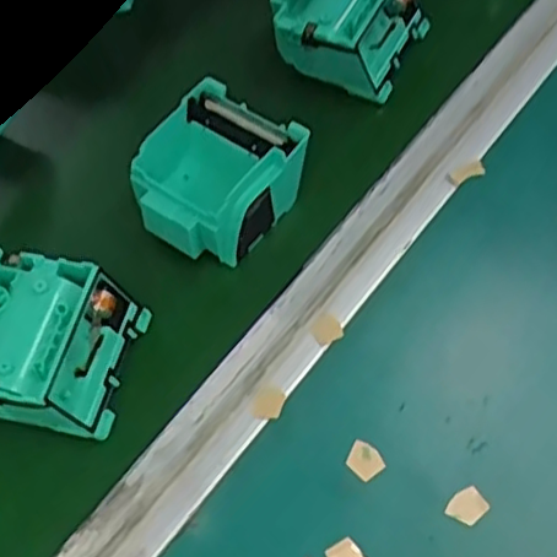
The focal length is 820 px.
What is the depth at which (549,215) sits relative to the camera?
42.8cm

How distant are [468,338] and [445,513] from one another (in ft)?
0.283

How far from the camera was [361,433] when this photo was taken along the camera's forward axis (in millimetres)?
376

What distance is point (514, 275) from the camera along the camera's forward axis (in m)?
0.412

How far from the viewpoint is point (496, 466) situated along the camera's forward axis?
14.16 inches

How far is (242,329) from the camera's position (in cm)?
41.4

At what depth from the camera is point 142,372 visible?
409 millimetres

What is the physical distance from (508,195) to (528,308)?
2.70 inches

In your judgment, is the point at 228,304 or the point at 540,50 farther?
the point at 540,50

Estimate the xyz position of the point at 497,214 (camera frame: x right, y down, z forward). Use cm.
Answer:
(11.6, -3.4, 43.4)

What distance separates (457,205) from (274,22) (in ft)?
0.499

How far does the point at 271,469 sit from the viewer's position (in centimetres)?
37.0

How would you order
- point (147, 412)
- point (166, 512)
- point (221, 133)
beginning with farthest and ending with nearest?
point (221, 133), point (147, 412), point (166, 512)

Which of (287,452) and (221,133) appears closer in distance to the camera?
(287,452)

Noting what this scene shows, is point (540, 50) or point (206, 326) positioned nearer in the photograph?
point (206, 326)

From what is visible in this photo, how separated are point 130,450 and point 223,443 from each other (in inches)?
2.15

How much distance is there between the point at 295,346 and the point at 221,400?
45 millimetres

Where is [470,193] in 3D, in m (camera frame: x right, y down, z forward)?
(0.104, -0.046, 0.443)

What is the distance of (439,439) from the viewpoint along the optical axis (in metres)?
0.373

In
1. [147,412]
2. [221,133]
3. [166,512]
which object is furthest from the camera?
[221,133]

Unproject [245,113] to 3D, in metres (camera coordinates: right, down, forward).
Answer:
(-0.017, -0.088, 0.445)

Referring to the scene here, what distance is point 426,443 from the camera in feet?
1.221

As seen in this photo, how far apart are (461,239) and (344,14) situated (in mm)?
151
